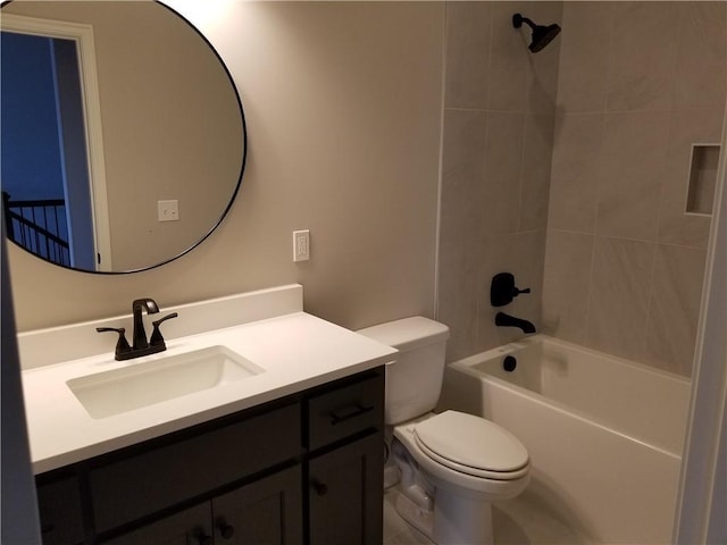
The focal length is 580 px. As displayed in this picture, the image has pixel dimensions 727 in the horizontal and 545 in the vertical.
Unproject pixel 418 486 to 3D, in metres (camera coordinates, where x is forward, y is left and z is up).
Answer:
(2.27, -0.22, -0.84)

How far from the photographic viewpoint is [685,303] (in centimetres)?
249

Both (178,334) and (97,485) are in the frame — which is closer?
(97,485)

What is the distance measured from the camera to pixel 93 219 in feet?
5.25

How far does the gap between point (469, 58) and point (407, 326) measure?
44.8 inches

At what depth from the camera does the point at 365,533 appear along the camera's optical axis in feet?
5.82

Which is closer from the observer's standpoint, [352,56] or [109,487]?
[109,487]

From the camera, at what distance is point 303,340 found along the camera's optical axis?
5.86 ft

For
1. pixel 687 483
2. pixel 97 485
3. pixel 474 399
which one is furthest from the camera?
pixel 474 399

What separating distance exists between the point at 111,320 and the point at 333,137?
3.17ft

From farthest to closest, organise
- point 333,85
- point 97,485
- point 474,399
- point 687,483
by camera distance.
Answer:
point 474,399, point 333,85, point 97,485, point 687,483

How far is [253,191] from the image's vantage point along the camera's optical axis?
1903mm

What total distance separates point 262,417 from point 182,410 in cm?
21

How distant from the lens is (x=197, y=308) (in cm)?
181

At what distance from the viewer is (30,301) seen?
5.03ft

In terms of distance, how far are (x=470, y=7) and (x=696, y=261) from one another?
1.41m

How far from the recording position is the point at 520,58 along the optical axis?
260cm

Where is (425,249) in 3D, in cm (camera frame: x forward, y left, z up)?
(245, -26, 10)

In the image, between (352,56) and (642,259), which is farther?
(642,259)

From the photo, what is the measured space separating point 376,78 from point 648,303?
1.58m

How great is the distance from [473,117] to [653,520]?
5.57ft

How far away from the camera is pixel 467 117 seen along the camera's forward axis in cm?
245

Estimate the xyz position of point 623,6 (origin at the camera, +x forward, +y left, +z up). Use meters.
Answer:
(2.54, -1.14, 1.17)
